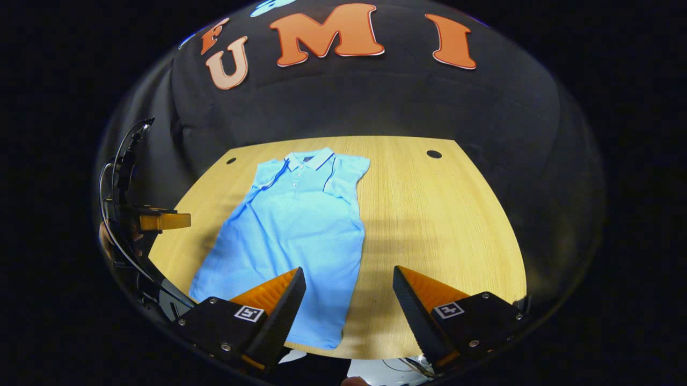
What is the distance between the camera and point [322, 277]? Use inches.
Somewhere near 9.7 inches.

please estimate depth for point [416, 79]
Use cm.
Roughly 37.2 centimeters.

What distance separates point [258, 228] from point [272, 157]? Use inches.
Roughly 14.3 inches in a straight line.

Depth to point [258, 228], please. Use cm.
The camera is 32.5 centimeters from point [258, 228].

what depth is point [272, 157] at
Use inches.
23.0 inches, roughly.

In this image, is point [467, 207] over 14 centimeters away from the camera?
Yep.

